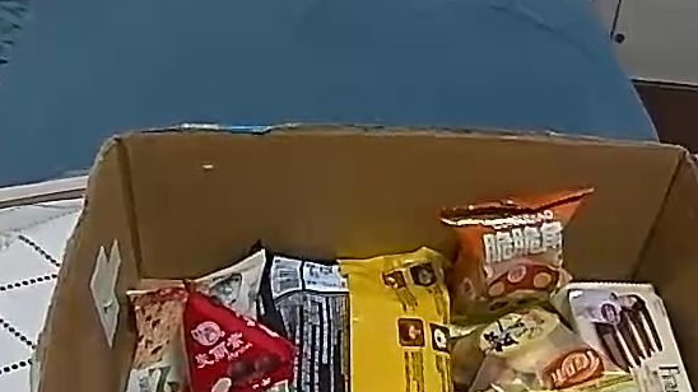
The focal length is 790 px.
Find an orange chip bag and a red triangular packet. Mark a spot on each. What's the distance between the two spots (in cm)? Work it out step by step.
Orange chip bag: at (513, 245), depth ≈ 38.4 cm
Red triangular packet: at (229, 353), depth ≈ 35.4 cm
Offset across the image ≈ 15.4 cm
Depth offset = 38.4 − 35.4 = 3.0 cm
Total distance = √(offset across the image² + depth offset²) = √(15.4² + 3.0²) = 15.7 cm
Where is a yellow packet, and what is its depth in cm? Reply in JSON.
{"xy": [395, 353], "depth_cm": 38.5}
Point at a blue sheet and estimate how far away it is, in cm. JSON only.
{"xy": [297, 28], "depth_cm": 123.0}
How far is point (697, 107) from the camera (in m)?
1.75
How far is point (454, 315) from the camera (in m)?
0.43
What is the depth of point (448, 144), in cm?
39.8
